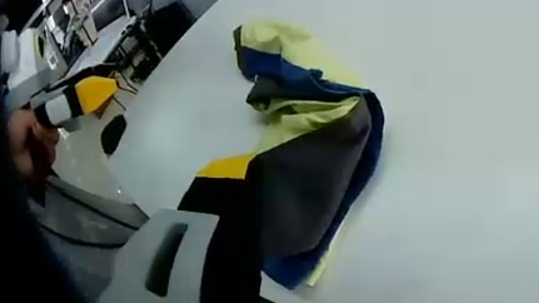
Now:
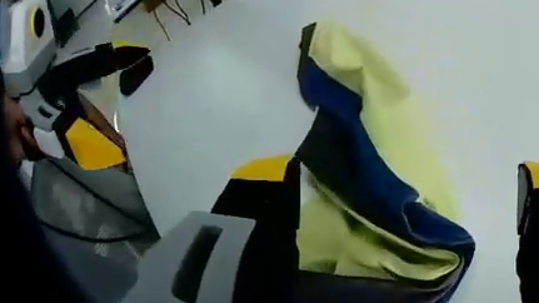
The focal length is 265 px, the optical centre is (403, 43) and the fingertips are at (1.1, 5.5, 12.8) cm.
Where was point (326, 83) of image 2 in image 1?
[258, 56]
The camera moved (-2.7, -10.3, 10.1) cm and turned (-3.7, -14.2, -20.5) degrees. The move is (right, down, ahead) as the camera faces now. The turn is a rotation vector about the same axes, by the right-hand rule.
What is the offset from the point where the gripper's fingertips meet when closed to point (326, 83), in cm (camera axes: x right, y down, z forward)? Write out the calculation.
In image 1: (258, 56)
Lens distortion: too large to triangulate
Depth ≈ 26.9 cm
Right of the camera ≈ -8.1 cm
Down from the camera ≈ 4.2 cm
Offset = (right, down, depth) - fingertips = (-8.1, 4.2, 26.9) - (1.1, 5.5, 12.8) = (-9.2, -1.3, 14.1) cm
Between the fingers? no
